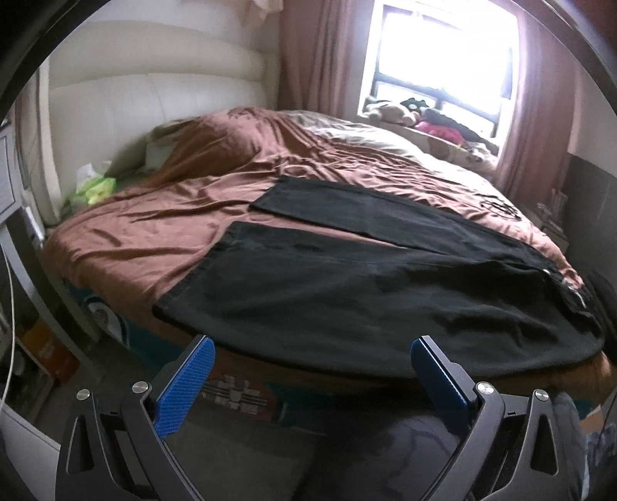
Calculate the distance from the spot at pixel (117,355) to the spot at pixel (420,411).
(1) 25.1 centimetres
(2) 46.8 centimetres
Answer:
(2) 46.8 centimetres
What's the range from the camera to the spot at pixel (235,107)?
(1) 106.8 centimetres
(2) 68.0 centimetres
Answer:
(1) 106.8 centimetres
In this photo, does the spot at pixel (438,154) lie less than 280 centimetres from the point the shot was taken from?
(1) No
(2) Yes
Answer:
(2) Yes
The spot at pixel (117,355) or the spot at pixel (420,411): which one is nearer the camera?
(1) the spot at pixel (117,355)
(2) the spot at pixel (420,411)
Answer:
(2) the spot at pixel (420,411)
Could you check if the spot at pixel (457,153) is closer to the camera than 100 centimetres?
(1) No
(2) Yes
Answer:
(1) No
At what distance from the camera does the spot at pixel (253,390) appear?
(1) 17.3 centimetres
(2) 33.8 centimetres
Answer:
(2) 33.8 centimetres
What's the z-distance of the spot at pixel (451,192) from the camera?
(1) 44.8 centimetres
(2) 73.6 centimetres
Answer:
(2) 73.6 centimetres
